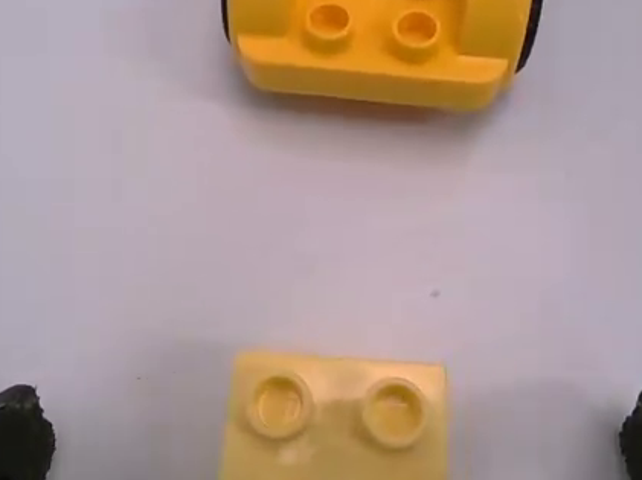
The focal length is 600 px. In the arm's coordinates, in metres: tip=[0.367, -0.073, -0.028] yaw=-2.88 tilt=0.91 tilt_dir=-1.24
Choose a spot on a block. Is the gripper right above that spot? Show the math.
Block: pixel (334, 460)
Going straight down, the gripper lands at: (334, 424)
Offset right in the picture ≈ 0.001 m
Offset up in the picture ≈ -0.007 m
Picture right, in the arm's axes = (cos(yaw), sin(yaw)) = (cos(-2.88), sin(-2.88)) = (-0.966, -0.259)
Picture up, in the arm's axes = (-sin(yaw), cos(yaw)) = (0.259, -0.966)
Move = offset right * picture right + offset up * picture up = 0.001 * (-0.966, -0.259) + (-0.007) * (0.259, -0.966) = (-0.003, 0.007) m
Goal = tip + move = (0.367, -0.073) + (-0.003, 0.007) = (0.364, -0.066) m
Distance to move = sqrt((-0.003)^2 + 0.007^2) = 0.008 m
Lined up (within 0.02 m)? 0.008 < 0.02, so yes
